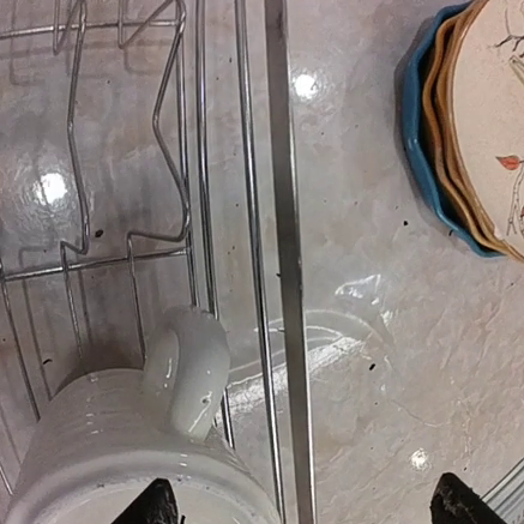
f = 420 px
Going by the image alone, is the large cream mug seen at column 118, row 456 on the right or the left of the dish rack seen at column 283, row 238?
Left
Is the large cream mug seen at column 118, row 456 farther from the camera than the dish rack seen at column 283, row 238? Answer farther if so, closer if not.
Closer
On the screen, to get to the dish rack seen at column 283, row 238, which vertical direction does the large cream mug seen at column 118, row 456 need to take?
Up
